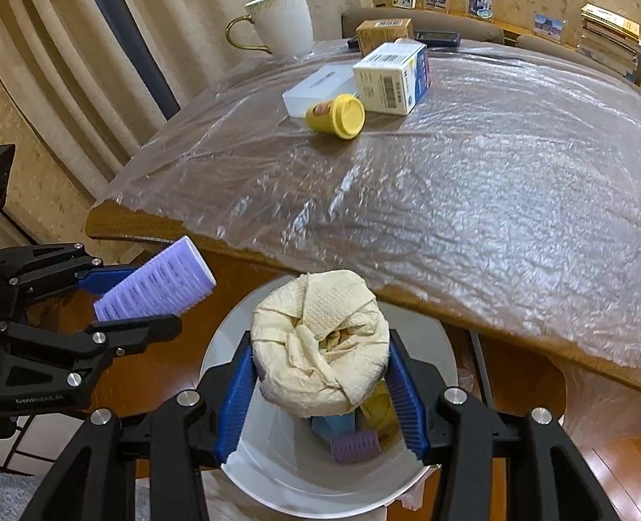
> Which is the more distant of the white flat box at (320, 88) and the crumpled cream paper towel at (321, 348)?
white flat box
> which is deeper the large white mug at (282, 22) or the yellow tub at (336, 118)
large white mug
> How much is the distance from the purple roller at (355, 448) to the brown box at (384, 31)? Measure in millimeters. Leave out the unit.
548
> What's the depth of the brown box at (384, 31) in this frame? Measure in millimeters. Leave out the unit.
260
